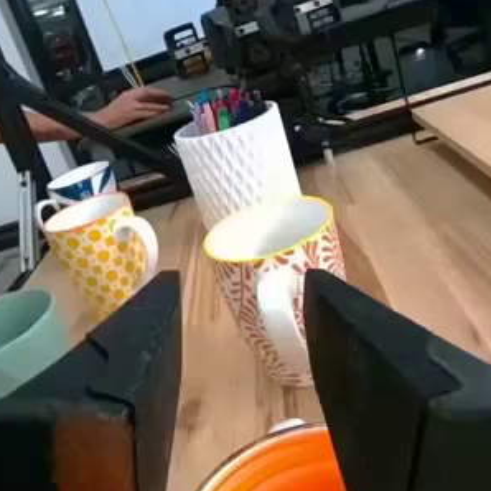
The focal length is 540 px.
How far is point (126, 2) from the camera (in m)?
3.150
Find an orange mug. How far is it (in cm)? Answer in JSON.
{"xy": [289, 463], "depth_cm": 18.3}
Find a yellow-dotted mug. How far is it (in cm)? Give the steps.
Pixel: (101, 239)
Edges: (69, 273), (145, 221)
Size in pixels = sqrt((145 - 69)**2 + (273 - 221)**2) = 92 px
Real size ~ 8.7 cm
Depth = focal length * real size / size in pixels = 540 * 8.7 / 92 = 51.1 cm
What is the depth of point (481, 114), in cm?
57.5
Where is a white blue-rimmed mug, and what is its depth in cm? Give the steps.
Pixel: (86, 182)
Edges: (34, 209), (113, 170)
Size in pixels = sqrt((113 - 34)**2 + (209 - 170)**2) = 88 px
Real size ~ 10.2 cm
Depth = focal length * real size / size in pixels = 540 * 10.2 / 88 = 62.6 cm
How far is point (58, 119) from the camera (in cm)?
77.1
